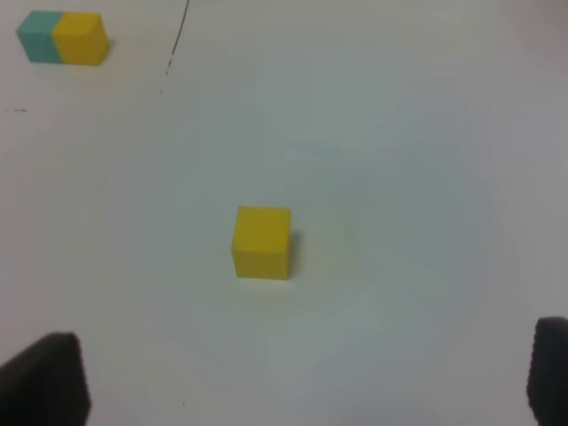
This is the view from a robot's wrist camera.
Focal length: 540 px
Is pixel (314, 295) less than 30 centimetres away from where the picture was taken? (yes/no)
no
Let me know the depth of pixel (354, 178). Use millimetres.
around 469 millimetres
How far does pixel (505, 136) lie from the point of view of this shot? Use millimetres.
around 501 millimetres
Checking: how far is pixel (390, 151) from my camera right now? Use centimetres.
around 49.0 centimetres
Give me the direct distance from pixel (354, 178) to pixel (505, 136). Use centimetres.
around 15.1 centimetres
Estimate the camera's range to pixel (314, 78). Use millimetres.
around 557 millimetres
